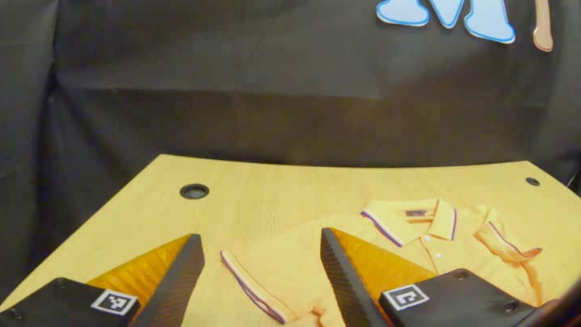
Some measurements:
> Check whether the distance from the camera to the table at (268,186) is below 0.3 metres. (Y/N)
N.
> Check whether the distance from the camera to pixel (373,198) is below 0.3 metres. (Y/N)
N.
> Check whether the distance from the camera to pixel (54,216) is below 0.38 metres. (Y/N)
N.
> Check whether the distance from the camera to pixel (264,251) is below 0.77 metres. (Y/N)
Y.
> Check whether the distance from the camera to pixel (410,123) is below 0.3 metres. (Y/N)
N.
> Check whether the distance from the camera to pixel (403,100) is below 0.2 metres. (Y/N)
N.
